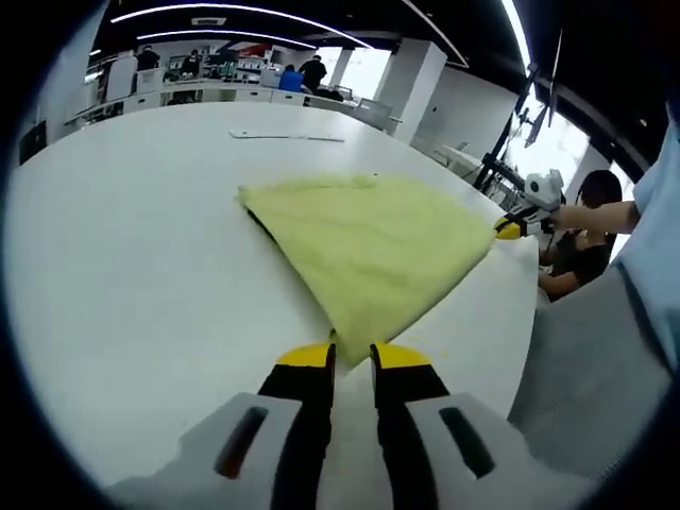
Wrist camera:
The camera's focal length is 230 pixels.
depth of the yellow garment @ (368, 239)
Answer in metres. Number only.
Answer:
0.224
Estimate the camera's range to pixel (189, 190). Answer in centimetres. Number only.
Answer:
20.5
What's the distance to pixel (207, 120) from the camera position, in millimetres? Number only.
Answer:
434
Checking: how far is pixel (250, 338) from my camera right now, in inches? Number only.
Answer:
4.8
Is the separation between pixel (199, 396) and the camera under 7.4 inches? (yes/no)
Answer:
yes
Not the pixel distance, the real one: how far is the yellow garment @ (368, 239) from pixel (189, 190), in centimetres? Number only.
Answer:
21.3
